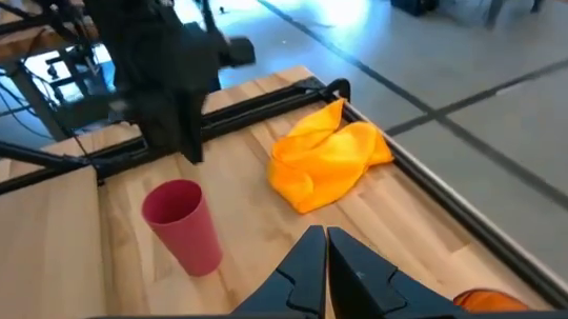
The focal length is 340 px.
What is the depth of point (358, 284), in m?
0.07
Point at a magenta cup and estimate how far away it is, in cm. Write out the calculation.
Location: (195, 256)
Edges: (164, 183), (201, 275)
Size in the image = √((201 − 164)² + (275 − 183)²) = 99 px
Physical size ≈ 14.1 cm
Distance from the camera = focal length × physical size ÷ size in the image = 340 × 14.1 ÷ 99 = 48.4 cm
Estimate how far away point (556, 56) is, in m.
2.73
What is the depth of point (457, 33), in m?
3.22
